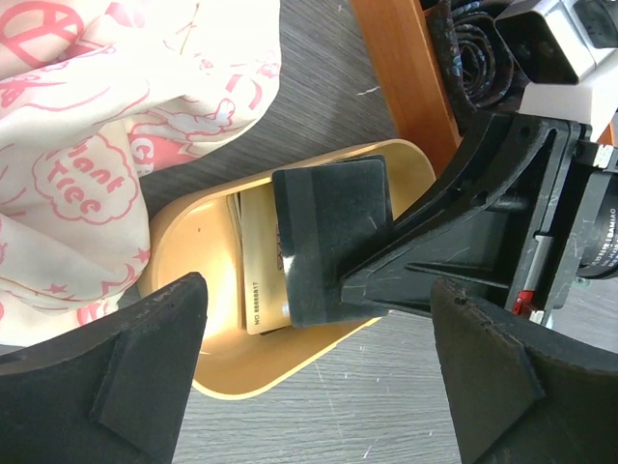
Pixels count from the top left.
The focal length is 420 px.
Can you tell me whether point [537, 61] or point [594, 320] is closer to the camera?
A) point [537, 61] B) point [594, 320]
A
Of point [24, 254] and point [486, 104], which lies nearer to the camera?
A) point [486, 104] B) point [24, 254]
B
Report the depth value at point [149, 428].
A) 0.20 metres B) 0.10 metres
B
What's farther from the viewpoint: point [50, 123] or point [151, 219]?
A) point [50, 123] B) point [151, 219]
B
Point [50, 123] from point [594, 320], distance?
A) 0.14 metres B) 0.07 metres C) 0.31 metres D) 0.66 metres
D
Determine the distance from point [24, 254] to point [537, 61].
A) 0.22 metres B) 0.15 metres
A
